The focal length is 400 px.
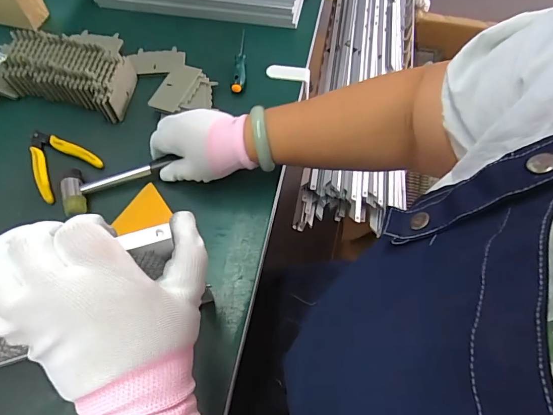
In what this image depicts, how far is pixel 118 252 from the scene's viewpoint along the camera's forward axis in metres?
0.213

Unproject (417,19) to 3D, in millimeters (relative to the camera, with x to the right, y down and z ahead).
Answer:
(331, -441, 928)

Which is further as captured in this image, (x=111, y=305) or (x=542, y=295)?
(x=111, y=305)

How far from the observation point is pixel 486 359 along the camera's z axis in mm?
170

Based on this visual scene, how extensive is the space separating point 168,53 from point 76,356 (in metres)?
0.494

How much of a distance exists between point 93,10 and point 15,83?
8.54 inches

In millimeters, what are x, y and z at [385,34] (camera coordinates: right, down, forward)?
(219, -346, 790)

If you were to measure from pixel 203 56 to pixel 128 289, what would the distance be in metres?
0.612

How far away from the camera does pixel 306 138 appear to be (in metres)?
0.416

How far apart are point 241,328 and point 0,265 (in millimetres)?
251

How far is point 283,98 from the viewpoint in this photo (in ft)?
1.863

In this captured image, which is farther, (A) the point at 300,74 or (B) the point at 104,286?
(A) the point at 300,74

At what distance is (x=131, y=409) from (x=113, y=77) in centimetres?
43.3

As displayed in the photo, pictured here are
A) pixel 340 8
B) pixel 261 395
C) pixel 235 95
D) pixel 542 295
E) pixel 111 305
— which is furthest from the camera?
pixel 340 8

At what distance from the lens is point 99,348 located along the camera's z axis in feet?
0.657

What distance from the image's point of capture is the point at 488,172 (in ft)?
0.768

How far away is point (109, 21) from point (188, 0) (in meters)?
0.170

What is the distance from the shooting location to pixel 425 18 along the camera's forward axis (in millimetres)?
937

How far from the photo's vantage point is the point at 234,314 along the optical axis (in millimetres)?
411

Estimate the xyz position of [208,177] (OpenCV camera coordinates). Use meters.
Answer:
(-0.076, -0.034, 0.447)

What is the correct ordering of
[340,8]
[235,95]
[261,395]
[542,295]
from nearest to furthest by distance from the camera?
[542,295] → [261,395] → [235,95] → [340,8]

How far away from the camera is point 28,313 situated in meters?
0.198

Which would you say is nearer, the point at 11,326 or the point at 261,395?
the point at 11,326
